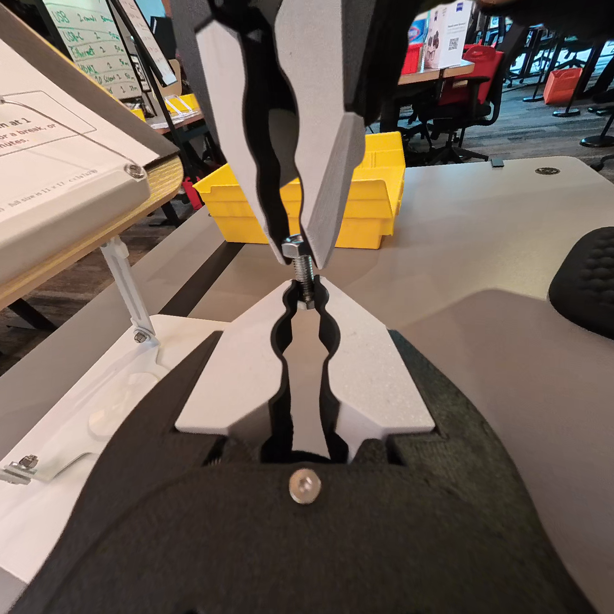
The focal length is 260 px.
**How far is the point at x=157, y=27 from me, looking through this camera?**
168.1 cm

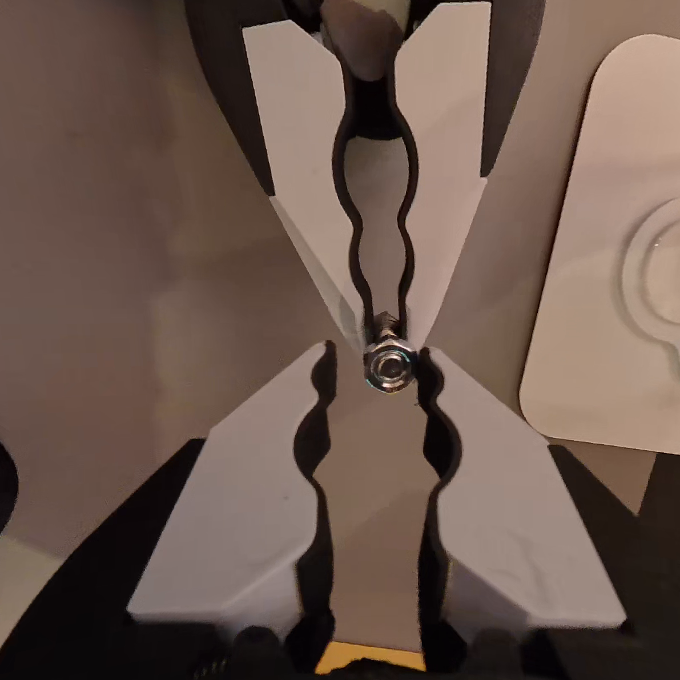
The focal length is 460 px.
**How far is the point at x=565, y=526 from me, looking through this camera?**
7.0 cm

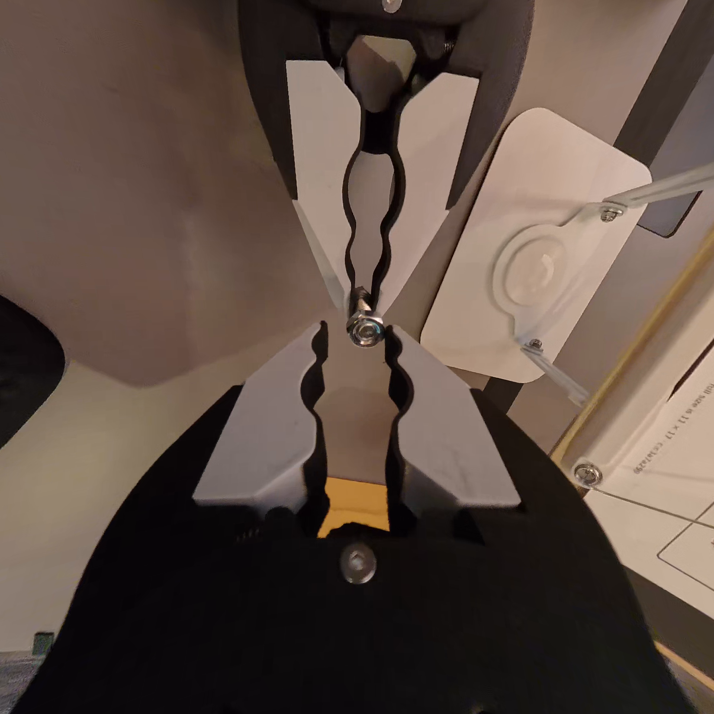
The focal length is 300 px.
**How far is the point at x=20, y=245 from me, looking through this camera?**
21.8 cm

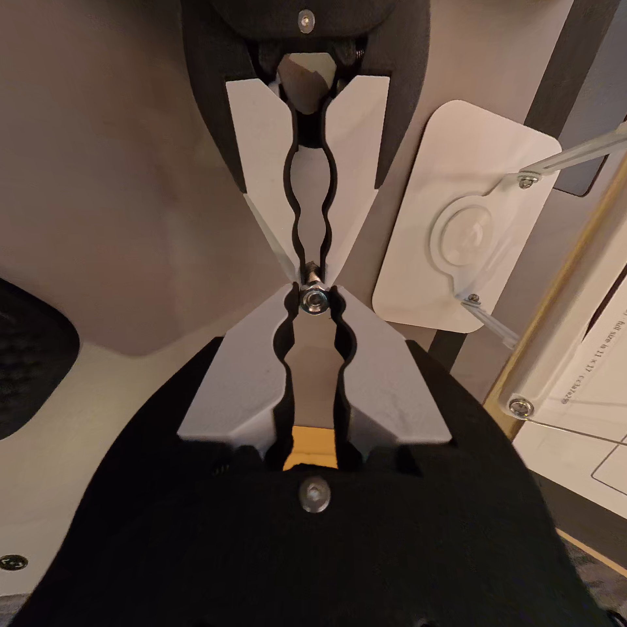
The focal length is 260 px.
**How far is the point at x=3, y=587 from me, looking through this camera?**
37.9 cm

